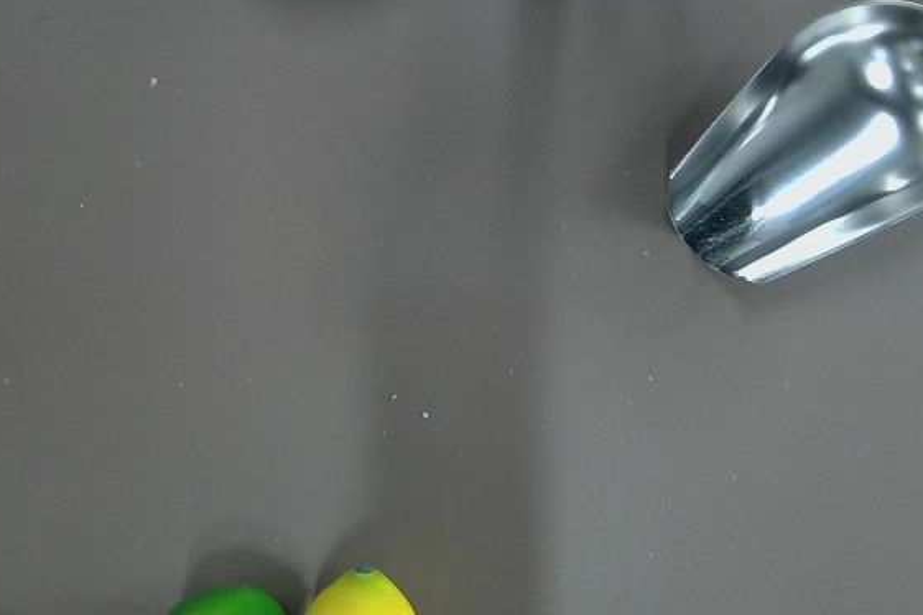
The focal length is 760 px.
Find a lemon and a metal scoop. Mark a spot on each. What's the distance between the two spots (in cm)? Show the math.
Lemon: at (362, 591), depth ≈ 36.7 cm
Metal scoop: at (849, 134), depth ≈ 35.4 cm
Offset in the image plane ≈ 31.7 cm
Depth offset = 36.7 - 35.4 = 1.3 cm
Distance = √(offset in the image plane² + depth offset²) = √(31.7² + 1.3²) = 31.7 cm
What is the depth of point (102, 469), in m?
0.433
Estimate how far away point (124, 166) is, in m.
0.444
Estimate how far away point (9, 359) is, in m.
0.447
